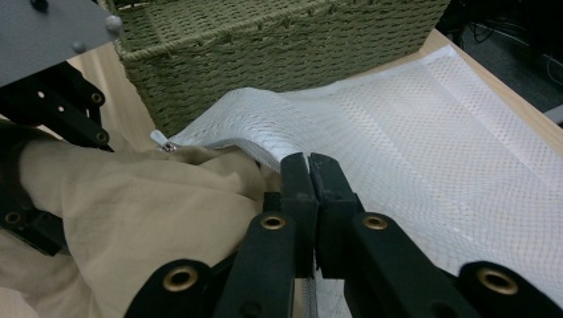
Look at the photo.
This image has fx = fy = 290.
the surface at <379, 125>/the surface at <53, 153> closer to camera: the surface at <53, 153>
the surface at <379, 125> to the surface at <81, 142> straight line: 288 millimeters
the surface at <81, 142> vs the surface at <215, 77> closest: the surface at <81, 142>
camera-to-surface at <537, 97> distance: 1236 millimeters
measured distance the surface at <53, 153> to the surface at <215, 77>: 153 millimeters
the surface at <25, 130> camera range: 150 millimeters
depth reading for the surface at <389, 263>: 59 millimeters
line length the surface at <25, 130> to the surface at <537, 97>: 1666 millimeters
